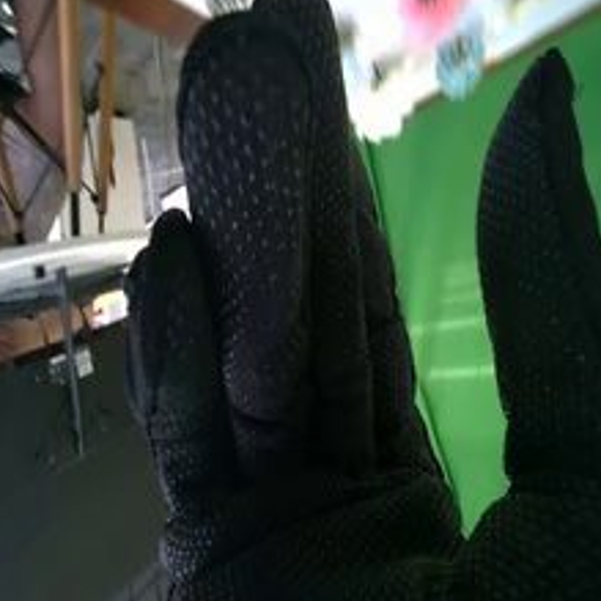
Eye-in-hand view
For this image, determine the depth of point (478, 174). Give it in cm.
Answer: 116.0 cm.
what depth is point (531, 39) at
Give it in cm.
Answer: The depth is 37.1 cm.
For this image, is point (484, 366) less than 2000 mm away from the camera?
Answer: yep
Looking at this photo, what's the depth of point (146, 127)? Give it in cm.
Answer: It's about 231.4 cm away.
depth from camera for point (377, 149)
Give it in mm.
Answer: Looks like 1386 mm.
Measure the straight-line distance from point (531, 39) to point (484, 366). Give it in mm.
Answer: About 1030 mm.
